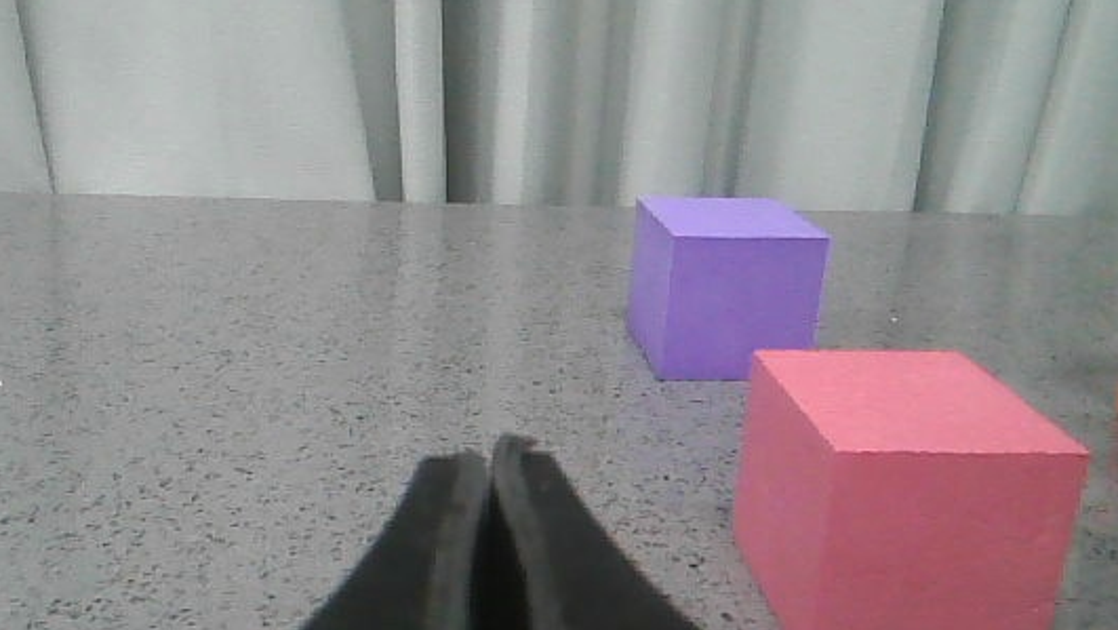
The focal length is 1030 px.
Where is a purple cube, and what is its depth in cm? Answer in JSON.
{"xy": [727, 270], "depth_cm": 39.5}
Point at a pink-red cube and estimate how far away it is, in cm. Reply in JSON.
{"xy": [910, 496], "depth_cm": 23.6}
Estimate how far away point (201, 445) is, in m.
0.345
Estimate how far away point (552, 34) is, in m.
0.648
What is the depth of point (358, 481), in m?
0.326
